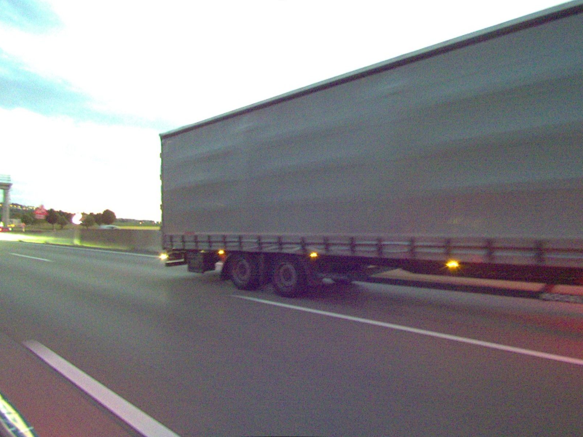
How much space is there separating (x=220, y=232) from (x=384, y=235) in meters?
4.01

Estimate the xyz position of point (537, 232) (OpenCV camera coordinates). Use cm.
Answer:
(301, 17, 451)

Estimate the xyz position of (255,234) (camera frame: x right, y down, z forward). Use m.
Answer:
(-0.76, 0.33, 7.64)

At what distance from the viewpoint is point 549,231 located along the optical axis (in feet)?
14.6

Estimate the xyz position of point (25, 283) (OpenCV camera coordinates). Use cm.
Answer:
(-691, 163, 932)

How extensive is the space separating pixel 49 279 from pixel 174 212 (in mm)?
3876

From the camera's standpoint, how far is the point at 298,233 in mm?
6866

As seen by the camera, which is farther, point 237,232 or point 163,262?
point 163,262

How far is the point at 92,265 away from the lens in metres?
13.3

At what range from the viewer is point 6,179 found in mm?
43024

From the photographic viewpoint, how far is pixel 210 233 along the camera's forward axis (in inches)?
337

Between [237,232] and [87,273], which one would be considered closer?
[237,232]

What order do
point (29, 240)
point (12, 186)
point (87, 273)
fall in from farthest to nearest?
1. point (12, 186)
2. point (29, 240)
3. point (87, 273)

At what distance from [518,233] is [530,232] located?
0.13m

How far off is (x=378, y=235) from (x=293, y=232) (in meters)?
1.77

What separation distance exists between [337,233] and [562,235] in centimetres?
312

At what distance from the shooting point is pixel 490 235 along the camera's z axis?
15.9 feet

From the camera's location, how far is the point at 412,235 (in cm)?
550

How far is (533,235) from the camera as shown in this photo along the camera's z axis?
14.9ft

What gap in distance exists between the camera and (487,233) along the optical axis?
4.86 meters

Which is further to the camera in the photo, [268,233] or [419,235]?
[268,233]

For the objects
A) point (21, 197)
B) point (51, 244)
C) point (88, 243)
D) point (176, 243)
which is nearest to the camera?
point (176, 243)

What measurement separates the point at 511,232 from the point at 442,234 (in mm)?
837
